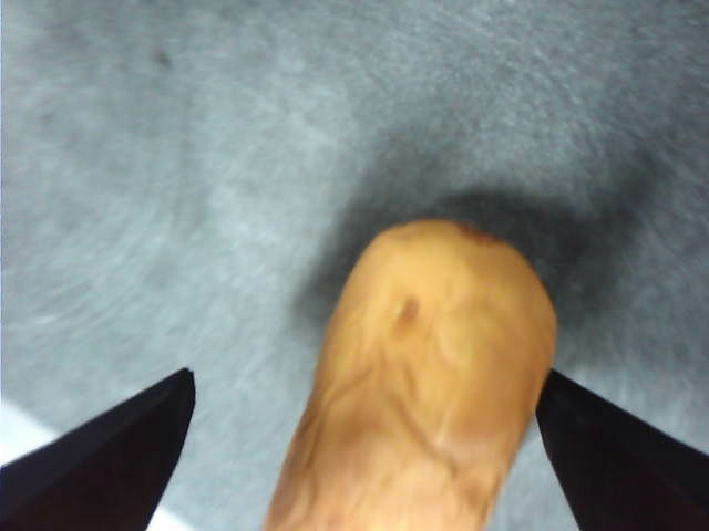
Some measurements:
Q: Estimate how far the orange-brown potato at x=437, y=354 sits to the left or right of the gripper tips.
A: right: 1.3 cm
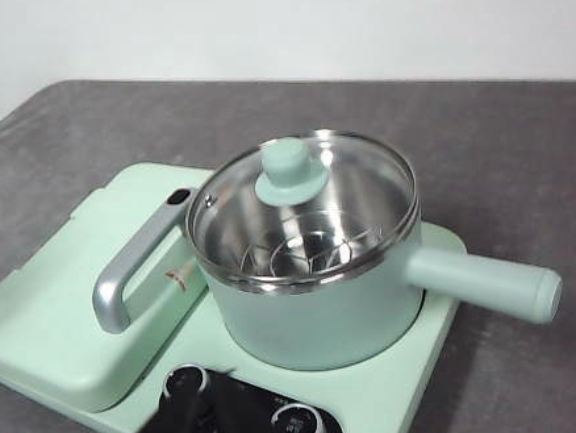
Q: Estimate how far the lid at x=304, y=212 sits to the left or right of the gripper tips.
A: right: 6.7 cm
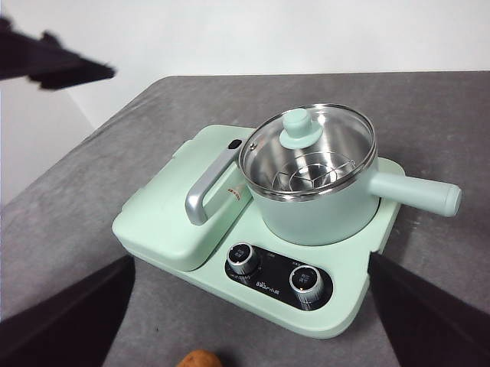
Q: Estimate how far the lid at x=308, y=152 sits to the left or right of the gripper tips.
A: right: 6.7 cm
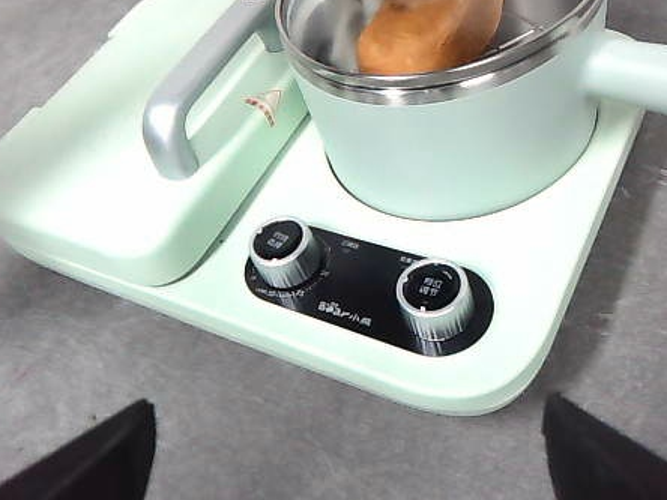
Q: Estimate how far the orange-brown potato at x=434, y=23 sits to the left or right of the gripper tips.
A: right: 4.0 cm
